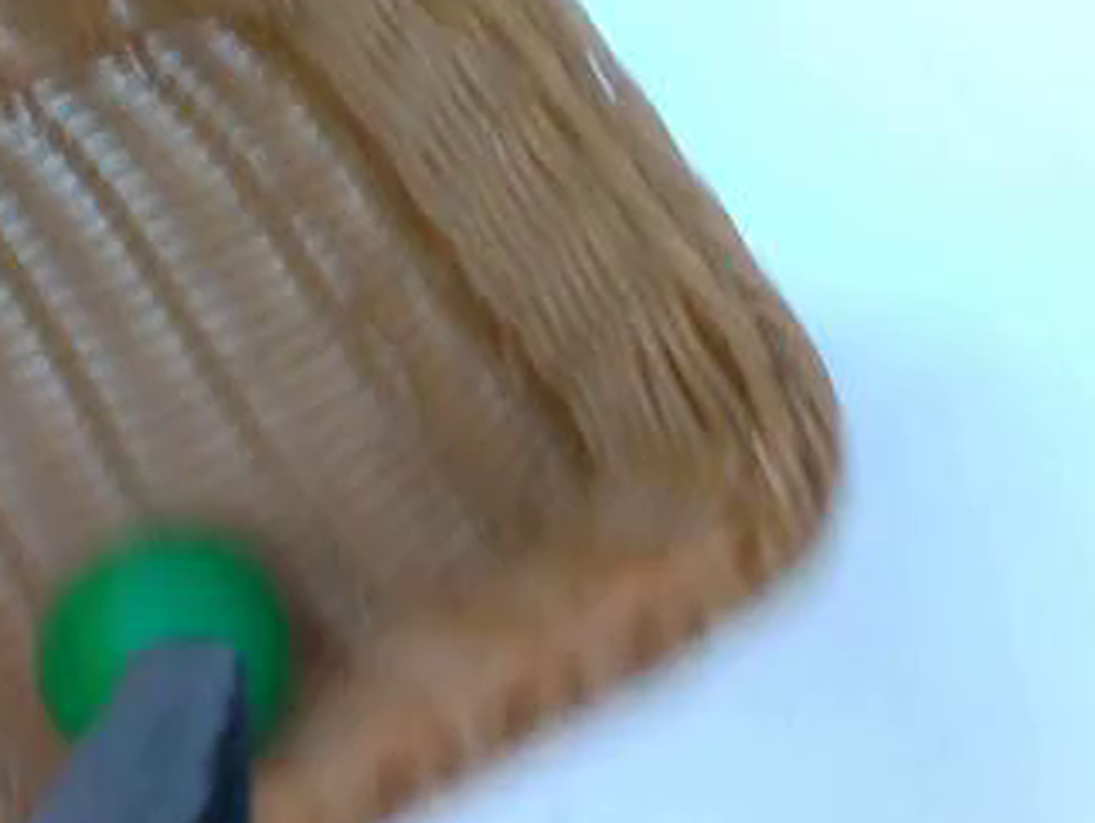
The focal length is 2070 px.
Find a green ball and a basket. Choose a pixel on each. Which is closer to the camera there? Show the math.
Green ball: pixel (164, 586), depth ~ 47.7 cm
Basket: pixel (175, 161), depth ~ 56.6 cm
Comparison: 47.7 < 56.6
Closer to the camera: green ball
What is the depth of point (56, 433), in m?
0.530
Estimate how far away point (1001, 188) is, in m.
0.573
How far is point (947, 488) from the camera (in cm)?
53.2
